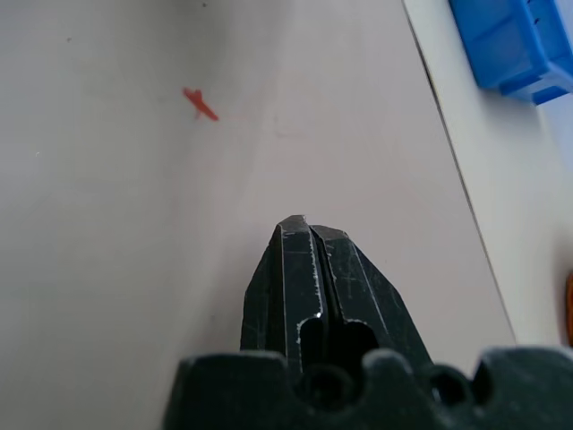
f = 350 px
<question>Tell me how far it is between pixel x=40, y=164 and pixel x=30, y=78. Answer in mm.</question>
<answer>25 mm</answer>
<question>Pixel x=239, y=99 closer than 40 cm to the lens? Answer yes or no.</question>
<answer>Yes</answer>
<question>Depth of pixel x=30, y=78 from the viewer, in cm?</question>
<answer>9.7 cm</answer>
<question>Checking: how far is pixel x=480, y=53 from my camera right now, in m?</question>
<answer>0.364 m</answer>
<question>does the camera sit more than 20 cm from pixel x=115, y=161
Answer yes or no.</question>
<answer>No</answer>
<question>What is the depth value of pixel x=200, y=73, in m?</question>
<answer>0.138 m</answer>
